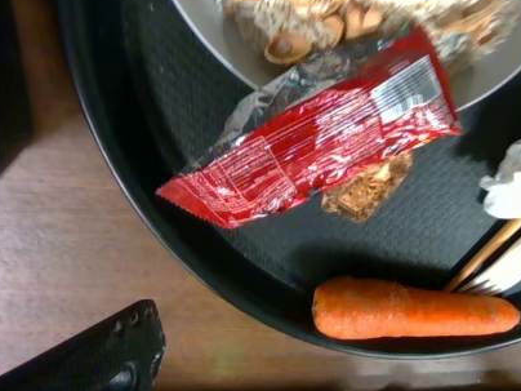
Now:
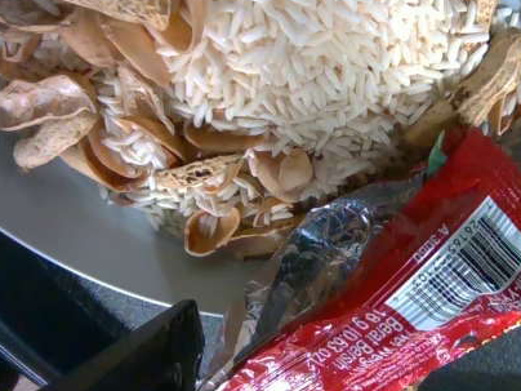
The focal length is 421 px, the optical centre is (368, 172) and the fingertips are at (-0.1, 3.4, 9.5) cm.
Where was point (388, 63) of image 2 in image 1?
out of view
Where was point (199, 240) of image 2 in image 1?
[276, 52]
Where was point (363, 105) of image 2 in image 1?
out of view
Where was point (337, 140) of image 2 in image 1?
[398, 12]
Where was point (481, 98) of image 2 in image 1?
[474, 18]
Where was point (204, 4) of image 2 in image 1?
out of view
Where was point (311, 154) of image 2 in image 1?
[383, 14]
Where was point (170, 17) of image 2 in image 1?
out of view
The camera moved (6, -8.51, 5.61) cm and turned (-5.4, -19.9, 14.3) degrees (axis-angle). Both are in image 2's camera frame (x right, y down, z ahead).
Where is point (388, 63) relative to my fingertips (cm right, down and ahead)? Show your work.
Same point in image 1: out of view, so can't triangulate
Depth ≈ 9.5 cm
Right of the camera = (x - centre x) * depth / focal length = (388 - 368) * 9.5 / 421 = 0.5 cm
Down from the camera = (y - centre y) * depth / focal length = (63 - 172) * 9.5 / 421 = -2.5 cm
From the fingertips = (right, down, depth) - fingertips = (0.5, -2.5, 9.5) - (-0.1, 3.4, 9.5) = (0.6, -5.9, 0.0) cm
Between the fingers? no
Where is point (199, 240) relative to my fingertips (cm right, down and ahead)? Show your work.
Same point in image 1: (276, 52)
Lens distortion: small
Corrected for the turn = (276, 52) rotated by (5.4, 19.9, -14.3) degrees = (390, 20)
Shift in y = 20 - 240 = -220 px
Pixels from centre = 20 - 172 = -152 px
Depth = (focal length * move down - pixels from centre * move ahead) / shift = (421 * (-8.51) - (-152) * 5.61) / (-220) = (-3582.71 - (-852.72)) / (-220) = -2729.99 / (-220) = 12.4 cm
Right of the camera = (x - centre x) * depth / focal length = (199 - 368) * 12.4 / 421 = -5.0 cm
Down from the camera = (y - centre y) * depth / focal length = (240 - 172) * 12.4 / 421 = 2.0 cm
From the fingertips = (right, down, depth) - fingertips = (-5.0, 2.0, 12.4) - (-0.1, 3.4, 9.5) = (-4.9, -1.4, 2.9) cm
Between the fingers? no
